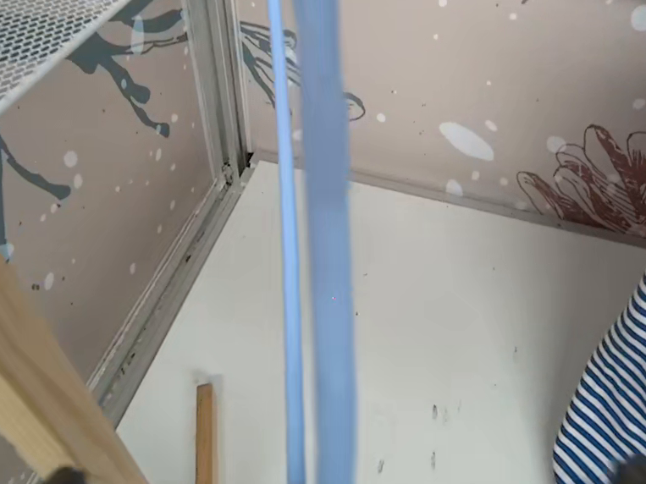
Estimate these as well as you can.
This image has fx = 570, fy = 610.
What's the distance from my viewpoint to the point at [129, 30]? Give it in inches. 18 in
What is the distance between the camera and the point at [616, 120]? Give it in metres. 0.54 m
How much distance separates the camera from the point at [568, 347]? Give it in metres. 0.51 m
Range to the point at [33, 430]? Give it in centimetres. 16 cm
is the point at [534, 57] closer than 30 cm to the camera nope
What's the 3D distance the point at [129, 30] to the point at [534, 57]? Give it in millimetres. 366 mm
